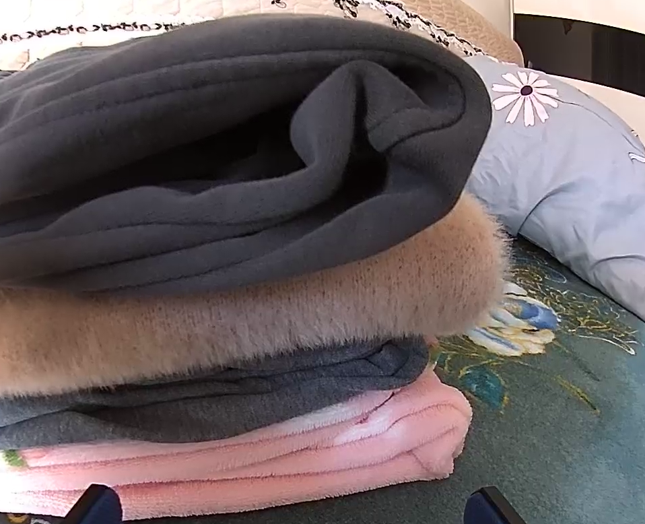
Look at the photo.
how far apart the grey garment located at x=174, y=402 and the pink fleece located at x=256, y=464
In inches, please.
It's about 1.7 in.
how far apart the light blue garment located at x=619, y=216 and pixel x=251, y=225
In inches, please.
It's about 24.6 in.
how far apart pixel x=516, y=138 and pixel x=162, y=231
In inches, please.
It's about 27.3 in.
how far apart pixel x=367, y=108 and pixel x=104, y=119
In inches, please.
It's about 2.4 in.
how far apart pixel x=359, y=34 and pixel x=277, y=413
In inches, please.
It's about 4.8 in.
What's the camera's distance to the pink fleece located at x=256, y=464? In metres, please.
I'd estimate 0.144 m.
